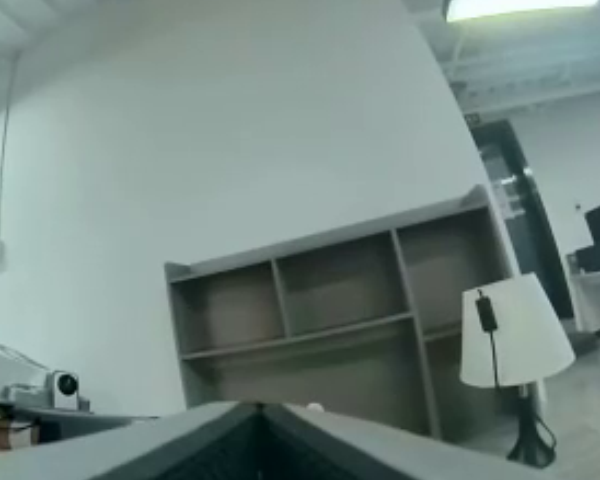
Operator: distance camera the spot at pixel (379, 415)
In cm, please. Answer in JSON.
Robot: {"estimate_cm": 83.2}
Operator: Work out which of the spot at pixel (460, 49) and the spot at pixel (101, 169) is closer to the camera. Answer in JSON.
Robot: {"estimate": "spot at pixel (101, 169)"}
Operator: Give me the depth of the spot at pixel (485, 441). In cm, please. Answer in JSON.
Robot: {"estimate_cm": 66.4}
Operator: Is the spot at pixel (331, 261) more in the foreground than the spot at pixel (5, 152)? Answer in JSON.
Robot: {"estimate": true}
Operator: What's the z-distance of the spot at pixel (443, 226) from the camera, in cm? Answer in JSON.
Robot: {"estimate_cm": 89.3}
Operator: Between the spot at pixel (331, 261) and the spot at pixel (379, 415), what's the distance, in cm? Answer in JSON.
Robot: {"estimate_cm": 44.1}
